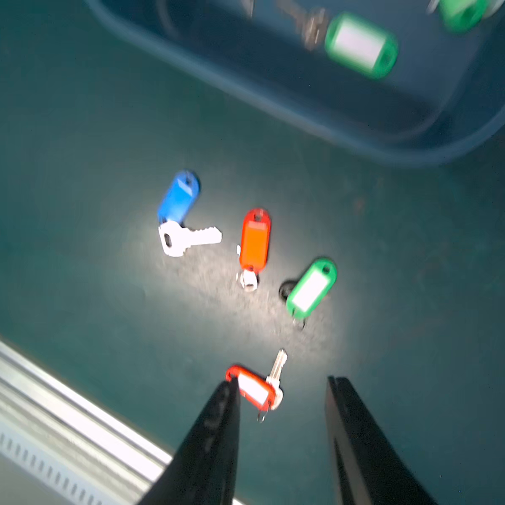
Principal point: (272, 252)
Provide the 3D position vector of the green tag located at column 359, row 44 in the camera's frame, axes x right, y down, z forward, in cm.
5.5, -12.1, 18.6

